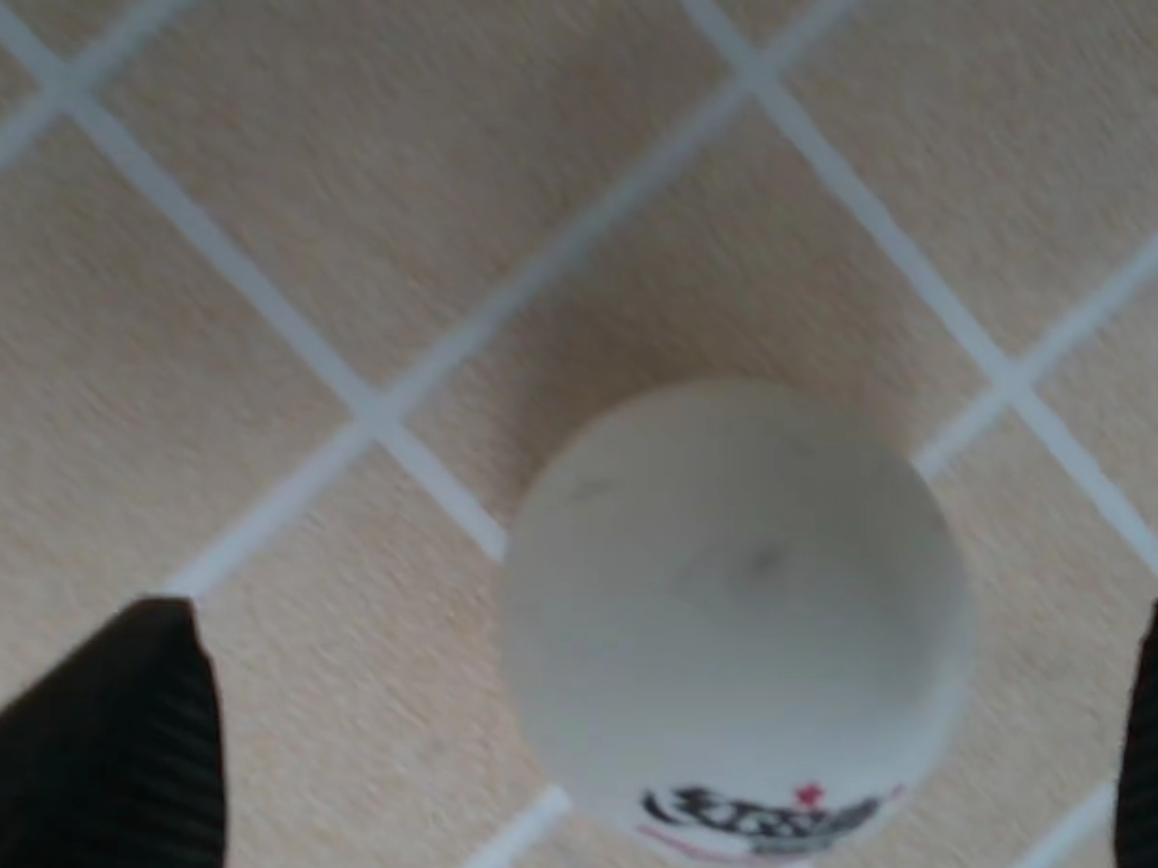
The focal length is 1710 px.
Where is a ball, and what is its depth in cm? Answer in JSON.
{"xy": [738, 622], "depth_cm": 12.8}
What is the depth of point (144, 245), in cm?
15.5
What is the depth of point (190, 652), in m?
0.11
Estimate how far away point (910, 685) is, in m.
0.13
